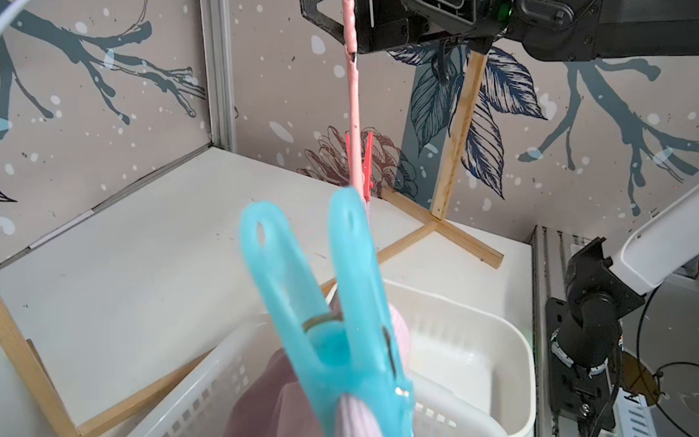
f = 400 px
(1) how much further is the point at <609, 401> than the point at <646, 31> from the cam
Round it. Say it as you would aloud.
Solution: twelve centimetres
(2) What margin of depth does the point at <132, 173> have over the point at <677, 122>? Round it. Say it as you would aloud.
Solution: sixteen centimetres
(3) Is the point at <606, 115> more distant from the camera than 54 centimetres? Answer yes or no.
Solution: yes
